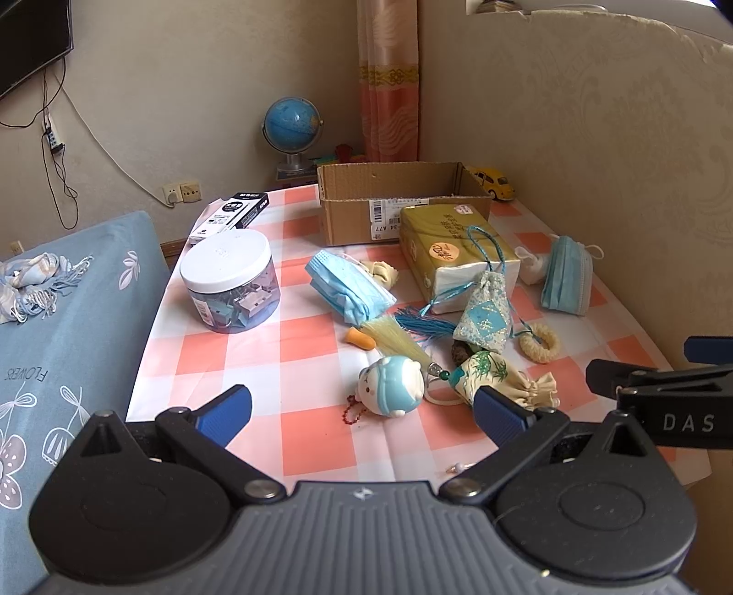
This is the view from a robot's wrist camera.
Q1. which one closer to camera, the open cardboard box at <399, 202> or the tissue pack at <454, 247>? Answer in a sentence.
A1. Depth-wise, of the open cardboard box at <399, 202> and the tissue pack at <454, 247>, the nearer is the tissue pack.

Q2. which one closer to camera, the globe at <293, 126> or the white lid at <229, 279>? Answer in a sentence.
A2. Depth-wise, of the globe at <293, 126> and the white lid at <229, 279>, the nearer is the white lid.

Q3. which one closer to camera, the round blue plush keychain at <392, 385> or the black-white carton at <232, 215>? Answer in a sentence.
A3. Depth-wise, of the round blue plush keychain at <392, 385> and the black-white carton at <232, 215>, the nearer is the round blue plush keychain.

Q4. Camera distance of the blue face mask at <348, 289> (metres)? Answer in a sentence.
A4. The estimated depth of the blue face mask at <348, 289> from the camera is 0.323 metres.

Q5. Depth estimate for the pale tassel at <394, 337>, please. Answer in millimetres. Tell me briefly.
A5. The pale tassel at <394, 337> sits 314 millimetres from the camera.

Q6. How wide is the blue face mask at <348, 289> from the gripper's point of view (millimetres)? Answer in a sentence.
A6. The real-world width of the blue face mask at <348, 289> is close to 48 millimetres.

